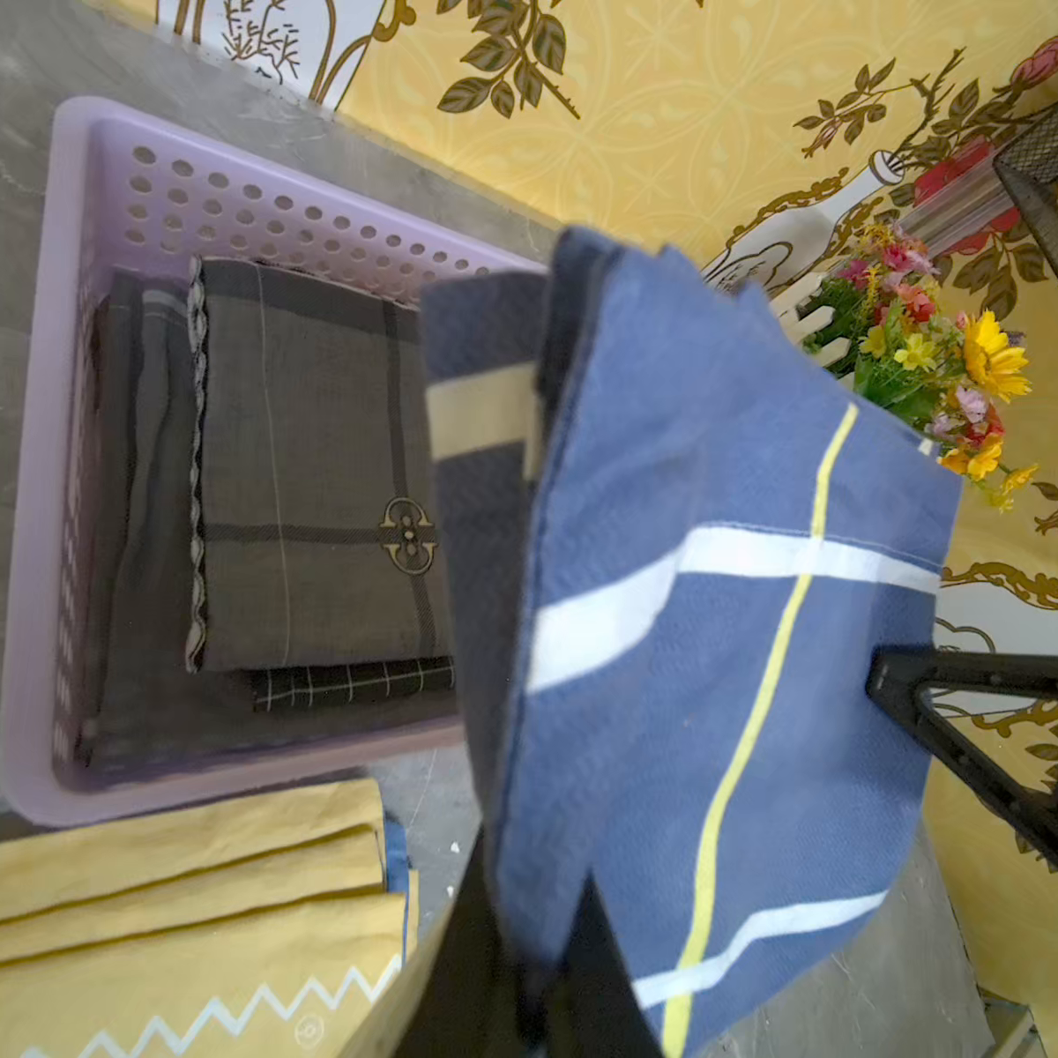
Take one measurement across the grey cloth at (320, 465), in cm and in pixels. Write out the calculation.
Physical size ≈ 18.0 cm
Edge pixels: (320, 280), (320, 664)
Apparent size = 664 - 280 = 384 px
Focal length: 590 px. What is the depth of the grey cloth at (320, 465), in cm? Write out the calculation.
Distance = focal length * physical size / apparent size = 590 * 18.0 / 384 = 27.7 cm
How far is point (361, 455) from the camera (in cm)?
29.8
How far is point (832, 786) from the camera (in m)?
0.195
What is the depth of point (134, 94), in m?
0.346
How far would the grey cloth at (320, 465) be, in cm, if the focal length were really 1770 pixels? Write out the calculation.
Distance = focal length * physical size / apparent size = 1770 * 18.0 / 384 = 83.0 cm
